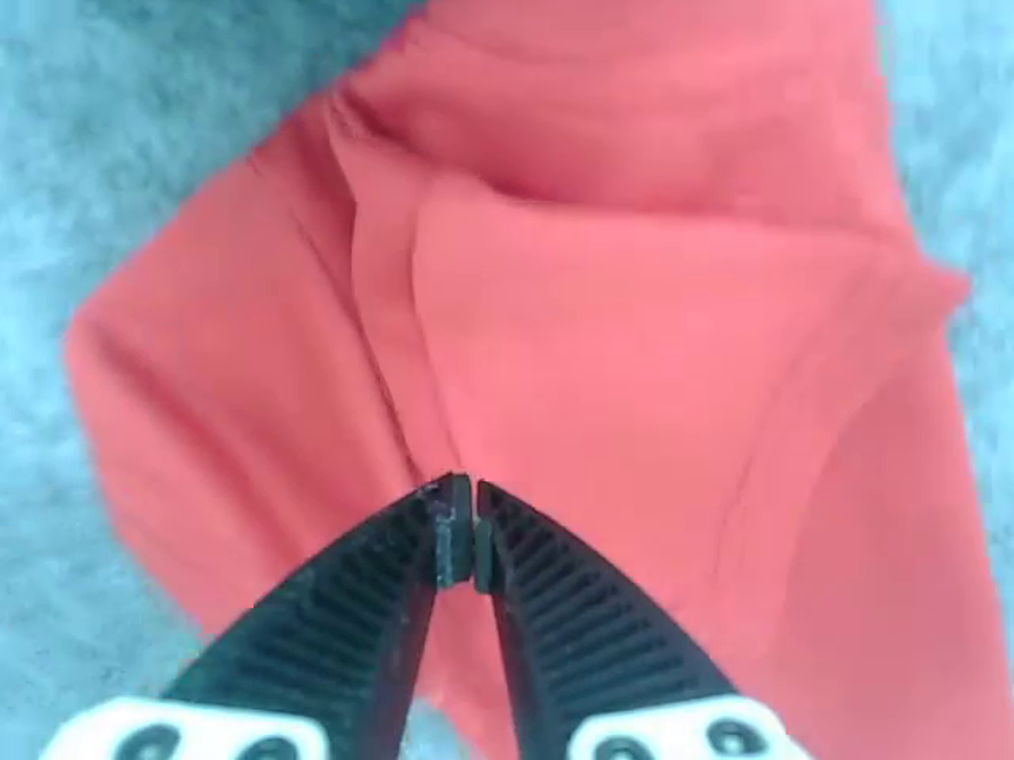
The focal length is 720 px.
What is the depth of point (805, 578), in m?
0.195
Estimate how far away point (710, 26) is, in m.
0.144
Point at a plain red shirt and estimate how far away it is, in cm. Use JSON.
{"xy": [634, 317], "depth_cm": 16.6}
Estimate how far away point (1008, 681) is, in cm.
20.8
